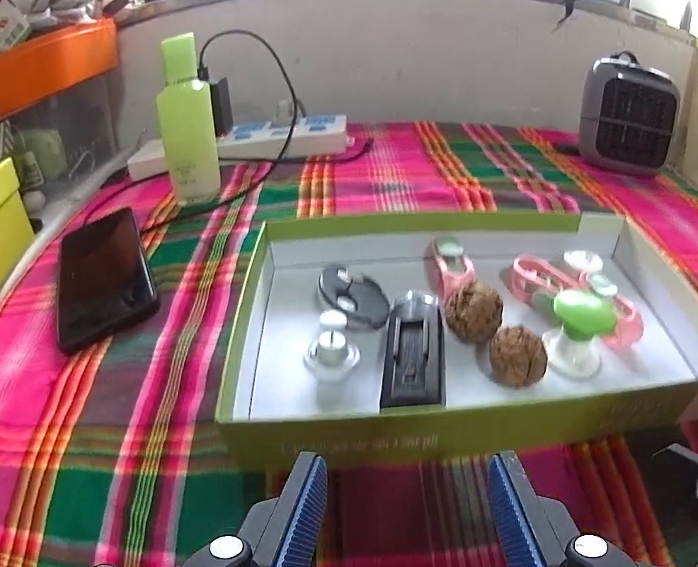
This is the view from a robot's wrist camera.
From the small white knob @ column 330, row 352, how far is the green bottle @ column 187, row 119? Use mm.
Approx. 263 mm.

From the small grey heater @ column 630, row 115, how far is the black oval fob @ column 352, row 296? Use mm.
Approx. 398 mm.

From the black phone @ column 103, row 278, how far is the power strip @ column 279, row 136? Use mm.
Approx. 245 mm.

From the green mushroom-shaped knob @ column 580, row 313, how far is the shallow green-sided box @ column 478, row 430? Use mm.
Approx. 81 mm.

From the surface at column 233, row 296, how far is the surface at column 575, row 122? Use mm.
Approx. 629 mm.

